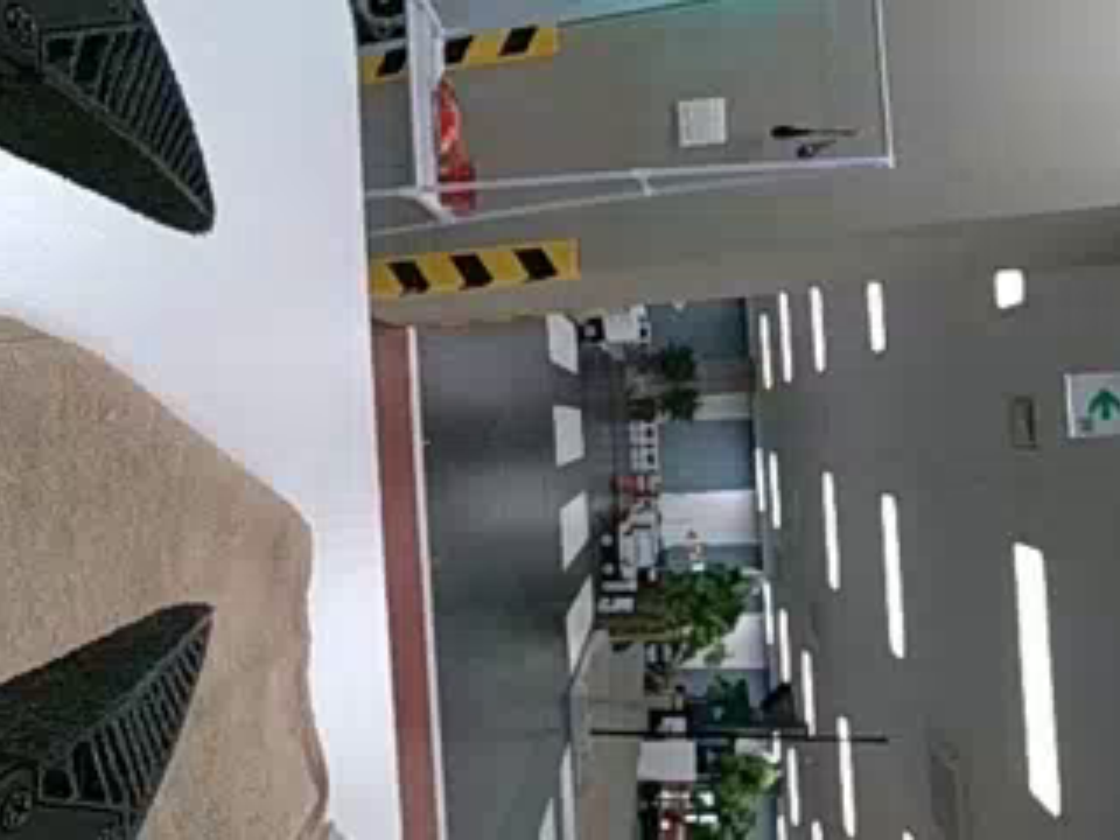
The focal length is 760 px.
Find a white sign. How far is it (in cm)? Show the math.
Pixel: (1107, 407)
Endpoints: (1102, 371), (1106, 434)
Apparent size = √((1106 − 1102)² + (434 − 371)²) = 63 px
True size ≈ 22.3 cm
Distance from the camera = focal length × true size / apparent size = 760 × 22.3 / 63 = 269.0 cm
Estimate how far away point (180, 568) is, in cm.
34.6
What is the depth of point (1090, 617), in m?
3.17
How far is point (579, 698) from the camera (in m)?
6.72
